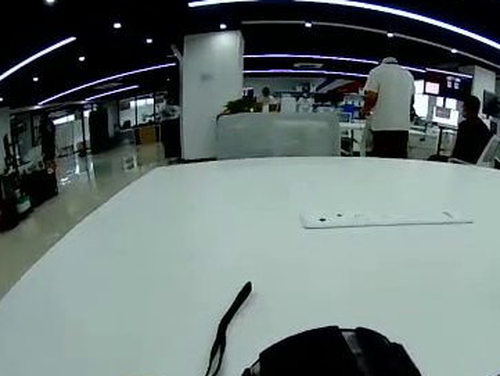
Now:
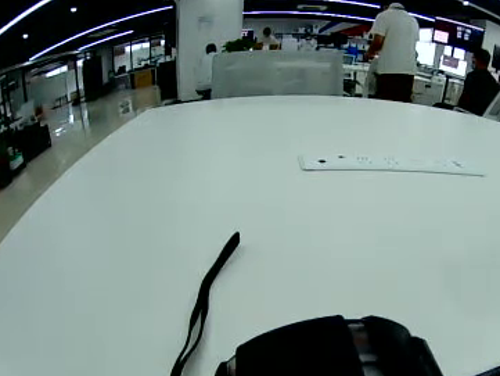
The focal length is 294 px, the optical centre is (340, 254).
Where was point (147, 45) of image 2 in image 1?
[151, 101]
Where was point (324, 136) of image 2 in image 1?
[325, 195]
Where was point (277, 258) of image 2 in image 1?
[287, 304]
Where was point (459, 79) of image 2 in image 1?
[452, 129]
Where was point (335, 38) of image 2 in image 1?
[332, 95]
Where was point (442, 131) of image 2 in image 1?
[437, 183]
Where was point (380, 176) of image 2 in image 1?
[377, 230]
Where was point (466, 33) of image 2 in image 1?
[455, 82]
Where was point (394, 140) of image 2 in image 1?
[389, 196]
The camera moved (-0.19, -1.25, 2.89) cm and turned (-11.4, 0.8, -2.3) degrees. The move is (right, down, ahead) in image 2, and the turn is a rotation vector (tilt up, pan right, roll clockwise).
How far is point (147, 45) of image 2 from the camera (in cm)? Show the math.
Same point in image 1: (151, 101)
Lens distortion: too large to triangulate
Depth ~ 366.8 cm
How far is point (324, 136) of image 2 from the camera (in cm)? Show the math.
Same point in image 1: (325, 195)
Lens distortion: too large to triangulate
Depth ~ 49.0 cm
